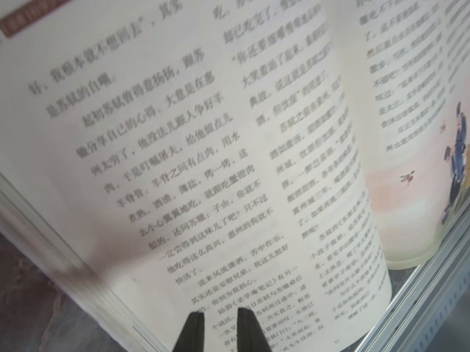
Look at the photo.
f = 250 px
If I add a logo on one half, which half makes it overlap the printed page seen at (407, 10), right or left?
right
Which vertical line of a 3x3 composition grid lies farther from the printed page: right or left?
left
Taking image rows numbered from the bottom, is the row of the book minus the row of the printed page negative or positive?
negative
